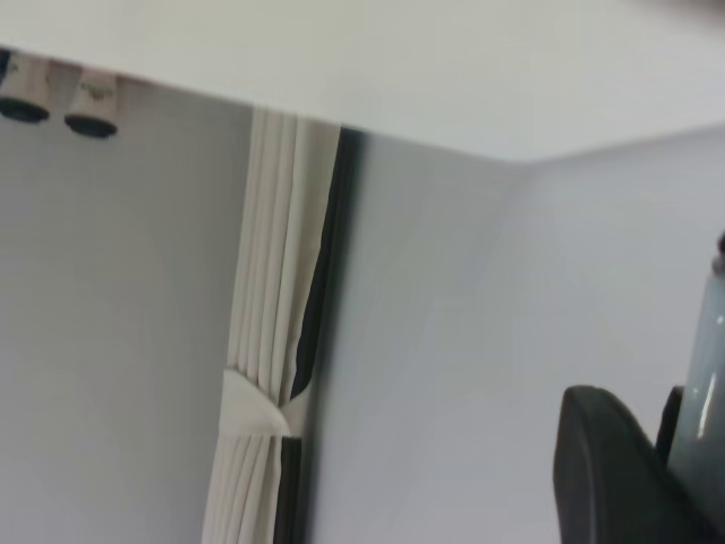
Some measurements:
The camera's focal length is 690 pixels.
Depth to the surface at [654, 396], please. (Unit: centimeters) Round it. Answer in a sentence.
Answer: In this image, the depth of the surface at [654, 396] is roughly 43 cm.
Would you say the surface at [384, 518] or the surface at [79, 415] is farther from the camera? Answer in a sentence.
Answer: In terms of distance to the camera, between the surface at [384, 518] and the surface at [79, 415] the larger belongs to the surface at [79, 415].
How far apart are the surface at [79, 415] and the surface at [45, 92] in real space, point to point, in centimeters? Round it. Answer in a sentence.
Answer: The actual distance between the surface at [79, 415] and the surface at [45, 92] is close to 57 cm.
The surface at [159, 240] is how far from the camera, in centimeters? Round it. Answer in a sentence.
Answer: The surface at [159, 240] is at a depth of 129 cm.
